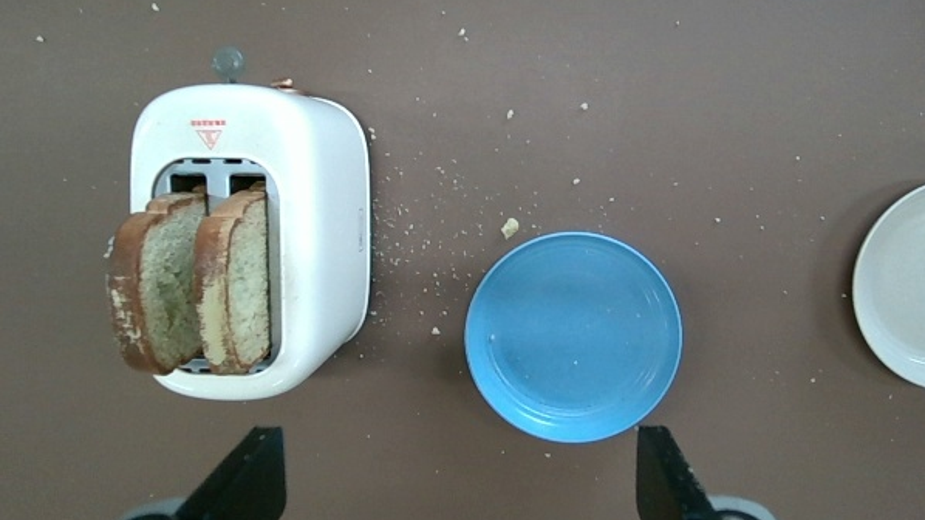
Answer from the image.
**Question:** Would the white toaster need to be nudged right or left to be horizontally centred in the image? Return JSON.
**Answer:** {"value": "right"}

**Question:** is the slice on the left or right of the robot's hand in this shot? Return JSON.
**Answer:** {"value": "left"}

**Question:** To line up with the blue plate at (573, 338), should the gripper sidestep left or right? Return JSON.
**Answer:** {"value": "right"}

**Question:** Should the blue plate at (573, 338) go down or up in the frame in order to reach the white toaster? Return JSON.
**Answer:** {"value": "up"}

